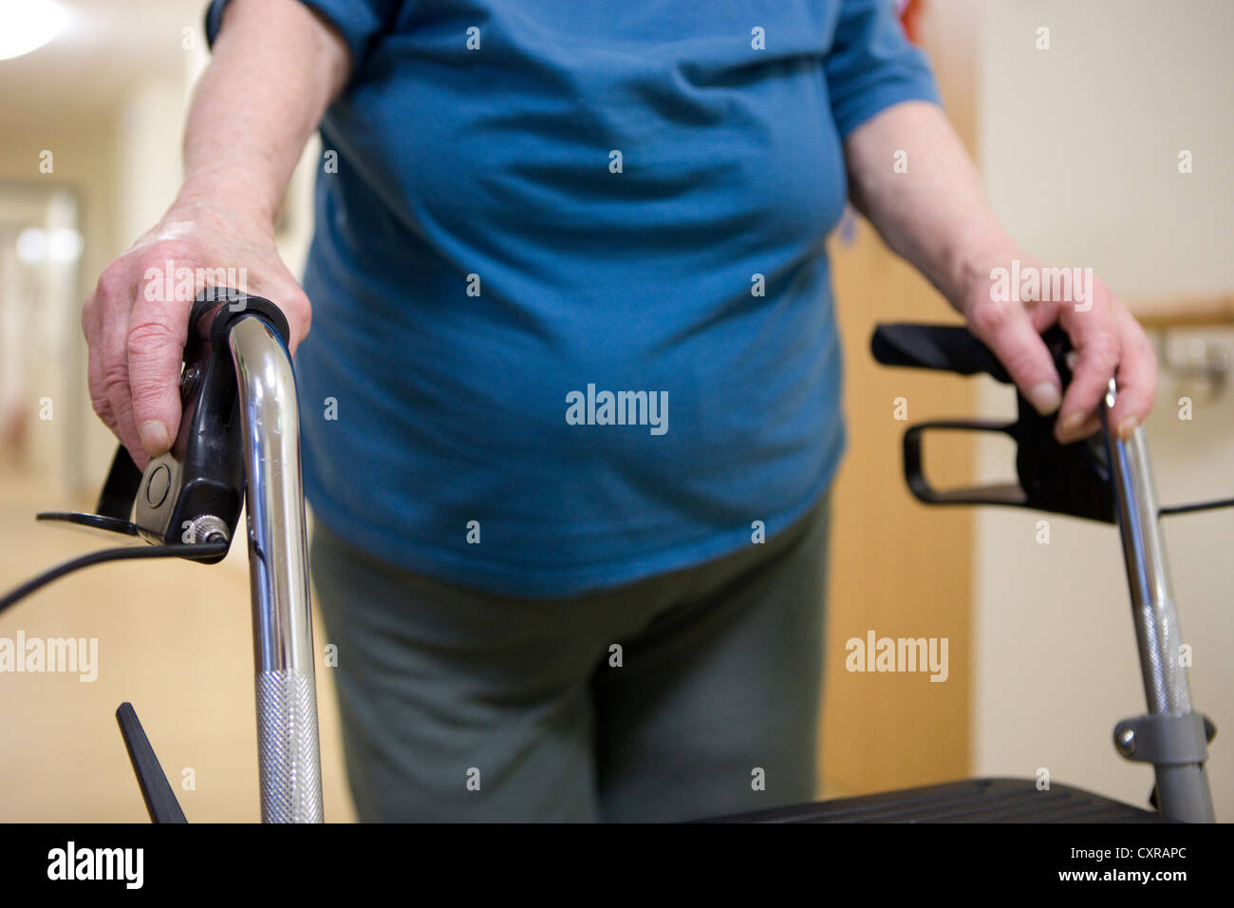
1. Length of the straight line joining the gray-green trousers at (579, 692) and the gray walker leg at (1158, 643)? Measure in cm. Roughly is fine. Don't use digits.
Forty-seven centimetres.
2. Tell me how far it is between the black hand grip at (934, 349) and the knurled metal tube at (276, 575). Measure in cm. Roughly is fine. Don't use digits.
Fifty-nine centimetres.
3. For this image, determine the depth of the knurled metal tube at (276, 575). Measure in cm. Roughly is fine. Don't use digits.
Seventy-two centimetres.
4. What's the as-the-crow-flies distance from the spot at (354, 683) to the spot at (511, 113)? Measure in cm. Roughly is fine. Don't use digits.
Forty-eight centimetres.
